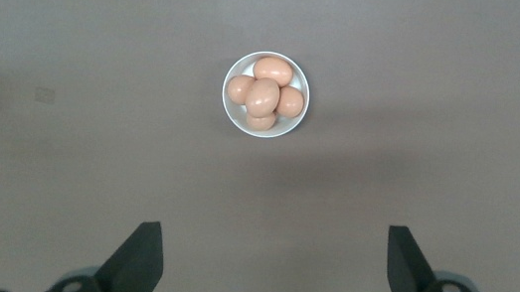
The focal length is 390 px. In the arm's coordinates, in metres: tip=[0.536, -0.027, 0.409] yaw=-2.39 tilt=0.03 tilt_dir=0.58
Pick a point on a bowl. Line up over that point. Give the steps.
Bowl: at (233, 103)
Going straight down, the gripper lands at: (301, 107)
Offset right in the image ~ -0.098 m
Offset up in the image ~ 0.005 m
Image right, in the arm's axes = (cos(yaw), sin(yaw)) = (cos(-2.39), sin(-2.39)) = (-0.731, -0.683)
Image up, in the arm's axes = (-sin(yaw), cos(yaw)) = (0.683, -0.731)
Move = offset right * image right + offset up * image up = -0.098 * (-0.731, -0.683) + 0.005 * (0.683, -0.731) = (0.075, 0.063) m
Target = tip + move = (0.536, -0.027) + (0.075, 0.063) = (0.611, 0.036) m
Distance to move = sqrt(0.075**2 + 0.063**2) = 0.098 m
Lined up before moving (within 0.02 m)? 0.098 >= 0.02, so no
